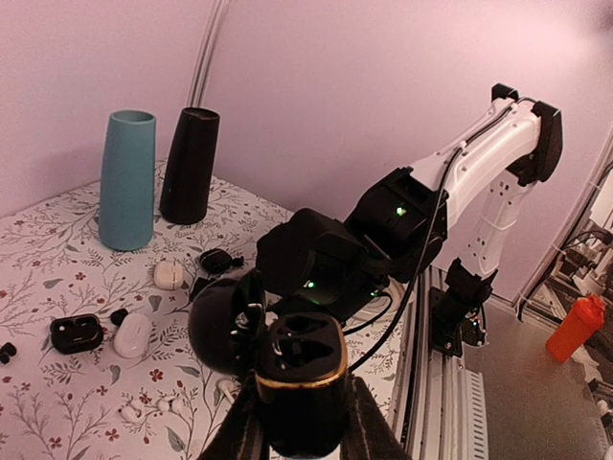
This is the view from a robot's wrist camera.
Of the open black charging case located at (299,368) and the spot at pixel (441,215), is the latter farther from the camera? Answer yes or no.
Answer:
yes
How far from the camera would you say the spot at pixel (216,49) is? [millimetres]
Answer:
771 mm
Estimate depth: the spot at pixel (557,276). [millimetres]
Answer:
982 mm
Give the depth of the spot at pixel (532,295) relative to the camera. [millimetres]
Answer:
687 mm
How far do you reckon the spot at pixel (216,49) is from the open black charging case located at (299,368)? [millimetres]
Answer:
894 mm
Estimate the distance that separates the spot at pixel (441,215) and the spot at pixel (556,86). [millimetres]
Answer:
581 mm
